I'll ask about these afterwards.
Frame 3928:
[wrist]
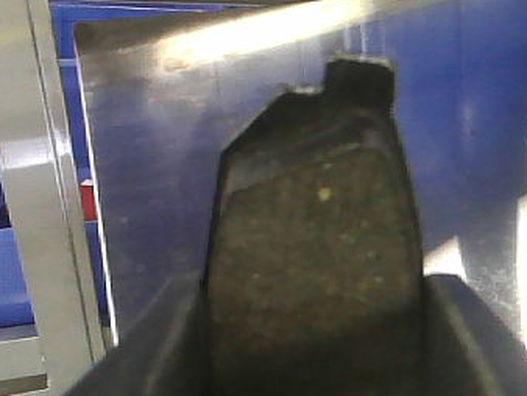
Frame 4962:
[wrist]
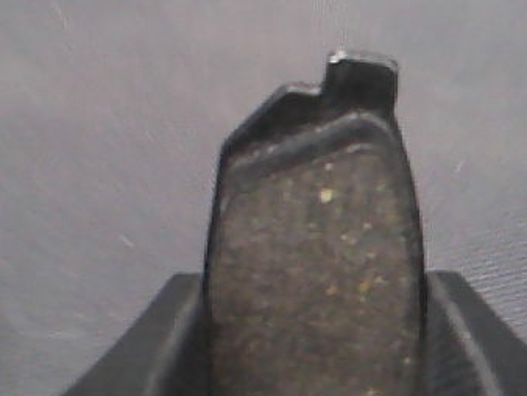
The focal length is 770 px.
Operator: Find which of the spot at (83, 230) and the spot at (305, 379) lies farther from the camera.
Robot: the spot at (83, 230)
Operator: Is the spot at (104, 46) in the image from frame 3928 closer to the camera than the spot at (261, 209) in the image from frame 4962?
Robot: no
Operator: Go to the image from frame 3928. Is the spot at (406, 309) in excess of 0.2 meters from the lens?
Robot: no
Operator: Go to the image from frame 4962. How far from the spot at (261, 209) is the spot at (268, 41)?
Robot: approximately 0.226 meters
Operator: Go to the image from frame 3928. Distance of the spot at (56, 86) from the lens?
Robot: approximately 0.636 meters
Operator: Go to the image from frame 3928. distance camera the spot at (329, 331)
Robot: approximately 0.114 meters
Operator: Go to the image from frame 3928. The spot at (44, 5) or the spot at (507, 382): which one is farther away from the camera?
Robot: the spot at (44, 5)
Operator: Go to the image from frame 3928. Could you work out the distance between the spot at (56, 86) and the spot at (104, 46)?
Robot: approximately 0.065 meters
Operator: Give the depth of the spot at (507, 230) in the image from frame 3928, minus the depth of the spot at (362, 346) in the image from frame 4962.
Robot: 0.336 meters
